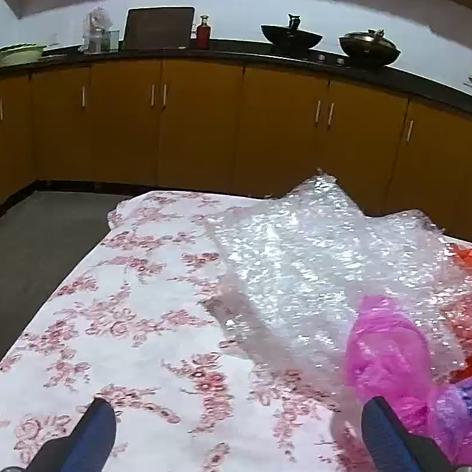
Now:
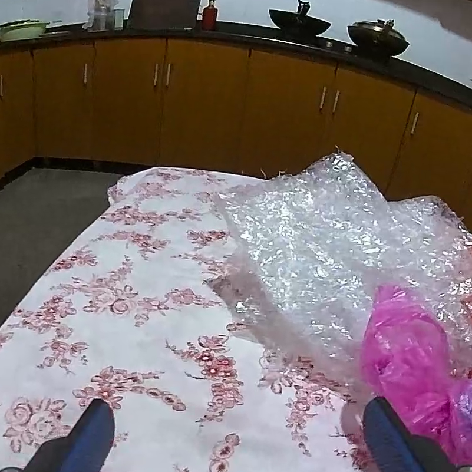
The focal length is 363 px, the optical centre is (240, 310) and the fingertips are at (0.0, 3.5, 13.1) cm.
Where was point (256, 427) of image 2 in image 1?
[245, 437]
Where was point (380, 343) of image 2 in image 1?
[361, 350]
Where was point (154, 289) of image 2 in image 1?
[151, 311]
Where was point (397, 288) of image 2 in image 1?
[380, 297]
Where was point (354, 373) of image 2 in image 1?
[340, 382]
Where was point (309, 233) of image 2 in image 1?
[294, 252]
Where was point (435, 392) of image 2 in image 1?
[414, 396]
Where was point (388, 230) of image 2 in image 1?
[368, 246]
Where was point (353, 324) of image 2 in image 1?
[337, 336]
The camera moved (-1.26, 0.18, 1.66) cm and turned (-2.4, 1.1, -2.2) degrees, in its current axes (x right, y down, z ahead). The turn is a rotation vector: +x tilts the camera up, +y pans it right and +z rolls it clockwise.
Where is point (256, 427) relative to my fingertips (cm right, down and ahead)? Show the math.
Same point in image 1: (245, 437)
Lens distortion: small
Corrected for the turn = (245, 437) rotated by (2.4, -1.1, 2.2) degrees = (233, 420)
Parallax in x = 233 - 256 = -23 px
Pixels from centre = 233 - 240 = -7 px
Depth = (focal length · move right - pixels from centre · move ahead) / parallax = (363 · (-1.26) - (-7) · 1.66) / (-23) = (-457.38 - (-11.62)) / (-23) = -445.76 / (-23) = 19.4 cm
Right of the camera ≈ 0.9 cm
Down from the camera ≈ 6.4 cm
Offset = (right, down, depth) - fingertips = (0.9, 6.4, 19.4) - (0.0, 3.5, 13.1) = (0.9, 2.9, 6.3) cm
Between the fingers? no
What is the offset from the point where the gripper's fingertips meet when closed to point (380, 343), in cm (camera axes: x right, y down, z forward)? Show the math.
Same point in image 1: (361, 350)
Lens distortion: too large to triangulate
Depth ≈ 17.2 cm
Right of the camera ≈ 7.0 cm
Down from the camera ≈ 1.7 cm
Offset = (right, down, depth) - fingertips = (7.0, 1.7, 17.2) - (0.0, 3.5, 13.1) = (7.0, -1.8, 4.1) cm
Between the fingers? no
